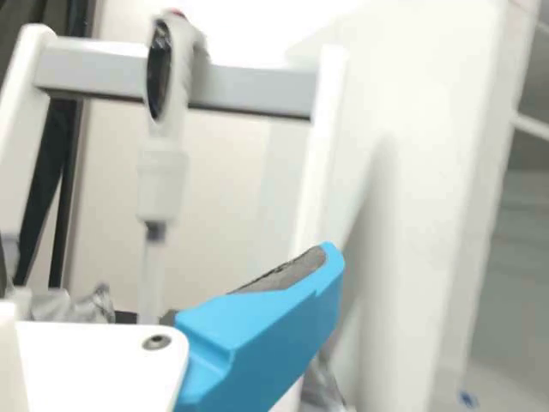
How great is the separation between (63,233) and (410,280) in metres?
1.123

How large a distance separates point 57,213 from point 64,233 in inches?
2.47

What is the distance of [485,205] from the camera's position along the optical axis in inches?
10.29

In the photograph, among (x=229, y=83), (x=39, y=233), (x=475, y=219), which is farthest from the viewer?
(x=39, y=233)

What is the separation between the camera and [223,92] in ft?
1.024

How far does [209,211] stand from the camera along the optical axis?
114.0 centimetres

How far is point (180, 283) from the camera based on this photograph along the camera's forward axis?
115.2 cm

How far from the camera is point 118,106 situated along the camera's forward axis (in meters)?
1.143

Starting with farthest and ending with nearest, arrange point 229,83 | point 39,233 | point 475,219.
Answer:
point 39,233 > point 229,83 > point 475,219

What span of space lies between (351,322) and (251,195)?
80.5 cm

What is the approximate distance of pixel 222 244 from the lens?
113.8 centimetres

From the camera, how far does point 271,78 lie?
0.308m

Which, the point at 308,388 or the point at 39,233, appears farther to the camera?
the point at 39,233

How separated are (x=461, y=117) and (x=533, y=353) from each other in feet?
1.189

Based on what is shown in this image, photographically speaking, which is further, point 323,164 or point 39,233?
point 39,233

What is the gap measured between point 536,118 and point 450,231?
0.338 metres

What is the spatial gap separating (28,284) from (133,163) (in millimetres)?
488

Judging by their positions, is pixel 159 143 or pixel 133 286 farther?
pixel 133 286

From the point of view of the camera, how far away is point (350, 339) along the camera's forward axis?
0.346 m

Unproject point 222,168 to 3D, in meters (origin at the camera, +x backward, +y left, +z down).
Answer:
(-1.134, 0.169, -0.113)

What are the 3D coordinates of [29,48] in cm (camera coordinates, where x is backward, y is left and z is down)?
(-33.3, 21.9, -13.9)

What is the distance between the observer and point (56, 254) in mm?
1130

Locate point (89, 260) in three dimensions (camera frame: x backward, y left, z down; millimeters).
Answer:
(-1160, 579, 169)
